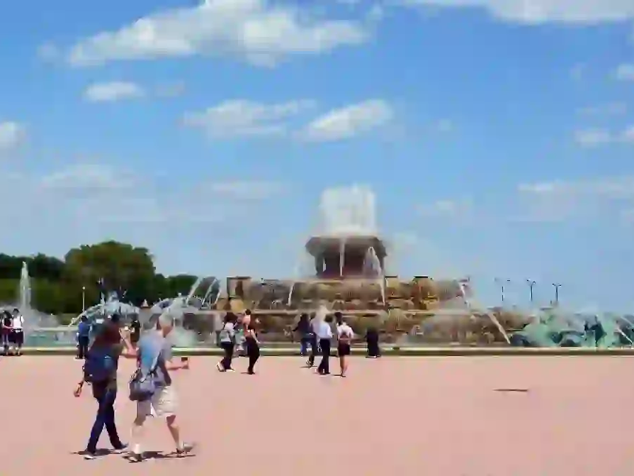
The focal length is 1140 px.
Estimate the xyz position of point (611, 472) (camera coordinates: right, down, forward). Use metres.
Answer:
(2.51, 2.00, 9.76)

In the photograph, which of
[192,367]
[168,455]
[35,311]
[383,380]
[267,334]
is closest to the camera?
[168,455]

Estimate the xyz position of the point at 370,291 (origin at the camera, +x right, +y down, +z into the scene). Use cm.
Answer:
(184, 184, 3958)

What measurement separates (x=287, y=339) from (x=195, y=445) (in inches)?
964

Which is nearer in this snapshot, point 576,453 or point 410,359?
point 576,453

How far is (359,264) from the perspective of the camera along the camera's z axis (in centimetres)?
4511

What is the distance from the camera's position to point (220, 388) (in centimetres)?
1911

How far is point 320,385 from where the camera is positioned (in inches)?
780

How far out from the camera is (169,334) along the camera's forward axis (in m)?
10.9

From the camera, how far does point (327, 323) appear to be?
24.7 metres

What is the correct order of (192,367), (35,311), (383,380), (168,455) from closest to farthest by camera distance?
(168,455) < (383,380) < (192,367) < (35,311)

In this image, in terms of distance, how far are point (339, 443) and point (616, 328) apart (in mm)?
31004

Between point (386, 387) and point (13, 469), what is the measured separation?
34.2 ft

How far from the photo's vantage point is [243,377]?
22.0 metres

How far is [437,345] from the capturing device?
35147 mm

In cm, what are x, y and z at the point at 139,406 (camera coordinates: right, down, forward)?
(-165, 156, 1059)

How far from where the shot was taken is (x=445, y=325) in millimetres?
36938

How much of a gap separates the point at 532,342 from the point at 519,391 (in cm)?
1869

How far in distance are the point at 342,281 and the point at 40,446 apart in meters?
29.4

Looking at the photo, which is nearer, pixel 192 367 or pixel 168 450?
pixel 168 450

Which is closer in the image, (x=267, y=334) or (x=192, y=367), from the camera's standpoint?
(x=192, y=367)

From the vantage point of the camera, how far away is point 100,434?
11192 mm

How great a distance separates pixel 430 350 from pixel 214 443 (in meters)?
20.3
